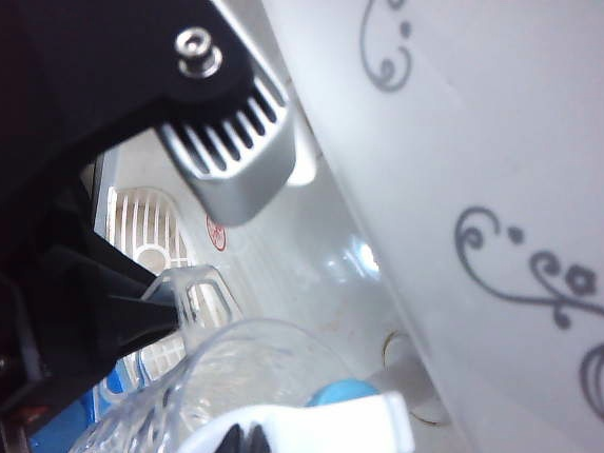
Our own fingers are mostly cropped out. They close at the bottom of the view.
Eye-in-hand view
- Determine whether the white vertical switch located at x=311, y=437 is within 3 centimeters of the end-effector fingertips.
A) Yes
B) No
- A)
